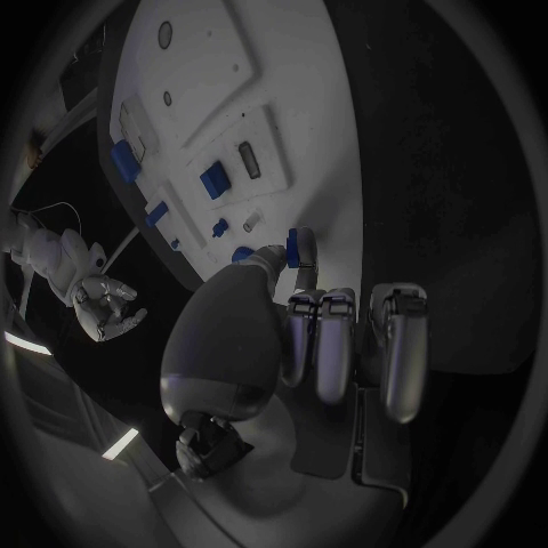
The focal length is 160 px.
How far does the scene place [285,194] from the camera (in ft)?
0.417

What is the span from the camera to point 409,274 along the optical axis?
12.0 cm

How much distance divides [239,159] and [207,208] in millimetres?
84

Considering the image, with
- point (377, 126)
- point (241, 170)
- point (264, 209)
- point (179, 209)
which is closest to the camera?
point (377, 126)

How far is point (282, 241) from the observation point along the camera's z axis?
168mm

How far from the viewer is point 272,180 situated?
113 mm

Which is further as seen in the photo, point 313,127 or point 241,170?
point 241,170

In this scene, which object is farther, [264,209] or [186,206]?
[186,206]

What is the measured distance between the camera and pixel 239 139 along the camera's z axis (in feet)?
0.325

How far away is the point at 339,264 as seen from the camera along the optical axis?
15.0cm

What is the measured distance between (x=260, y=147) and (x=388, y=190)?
96 millimetres

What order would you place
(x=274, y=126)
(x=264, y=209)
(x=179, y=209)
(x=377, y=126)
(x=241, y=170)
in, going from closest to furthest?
1. (x=377, y=126)
2. (x=274, y=126)
3. (x=241, y=170)
4. (x=264, y=209)
5. (x=179, y=209)

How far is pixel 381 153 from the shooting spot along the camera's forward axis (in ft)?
0.253

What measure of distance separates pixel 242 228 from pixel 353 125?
0.147 meters

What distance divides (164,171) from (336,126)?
8.81 inches

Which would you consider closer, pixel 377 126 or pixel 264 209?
pixel 377 126

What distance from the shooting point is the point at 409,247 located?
0.106 metres

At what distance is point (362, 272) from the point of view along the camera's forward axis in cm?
15.0

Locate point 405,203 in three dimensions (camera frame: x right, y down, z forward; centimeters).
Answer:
(9.7, -4.2, 8.8)

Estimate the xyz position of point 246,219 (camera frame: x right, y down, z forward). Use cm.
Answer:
(-3.4, -5.0, 17.1)

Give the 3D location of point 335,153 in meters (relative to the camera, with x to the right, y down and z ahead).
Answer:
(0.039, -0.064, 0.087)

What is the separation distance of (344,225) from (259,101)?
3.95 inches

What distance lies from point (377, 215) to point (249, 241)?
0.480 ft
